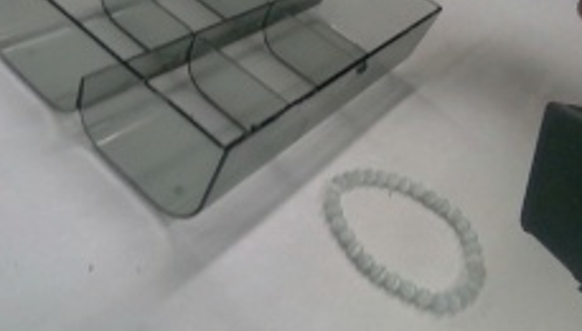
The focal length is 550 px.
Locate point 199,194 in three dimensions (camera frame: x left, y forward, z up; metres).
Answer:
(0.030, 0.176, -0.009)

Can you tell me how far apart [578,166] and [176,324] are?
4.75 inches

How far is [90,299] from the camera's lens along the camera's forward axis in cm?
16.1

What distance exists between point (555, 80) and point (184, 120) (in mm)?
308

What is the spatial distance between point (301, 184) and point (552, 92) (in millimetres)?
223

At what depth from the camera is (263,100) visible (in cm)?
25.7

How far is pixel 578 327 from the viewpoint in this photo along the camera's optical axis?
0.784 ft

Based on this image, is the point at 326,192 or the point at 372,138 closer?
the point at 326,192

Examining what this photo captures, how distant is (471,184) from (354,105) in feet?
0.21

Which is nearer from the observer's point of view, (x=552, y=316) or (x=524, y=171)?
(x=552, y=316)

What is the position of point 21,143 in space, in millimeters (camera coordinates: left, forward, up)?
(97, 186, 7)

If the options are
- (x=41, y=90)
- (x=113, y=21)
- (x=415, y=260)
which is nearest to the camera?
(x=41, y=90)

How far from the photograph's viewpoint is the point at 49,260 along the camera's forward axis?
0.536 ft

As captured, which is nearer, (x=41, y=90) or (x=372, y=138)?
(x=41, y=90)

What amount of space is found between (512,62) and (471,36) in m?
0.03

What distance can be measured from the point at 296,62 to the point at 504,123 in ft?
0.41

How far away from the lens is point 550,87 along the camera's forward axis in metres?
0.38

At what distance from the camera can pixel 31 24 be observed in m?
0.18

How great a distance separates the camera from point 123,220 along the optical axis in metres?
0.18

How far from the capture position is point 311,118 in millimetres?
222

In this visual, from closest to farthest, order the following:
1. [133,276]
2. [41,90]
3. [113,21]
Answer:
[133,276] < [41,90] < [113,21]

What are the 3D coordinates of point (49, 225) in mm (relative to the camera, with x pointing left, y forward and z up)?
(78, 171, -20)

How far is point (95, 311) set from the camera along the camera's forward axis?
0.16m
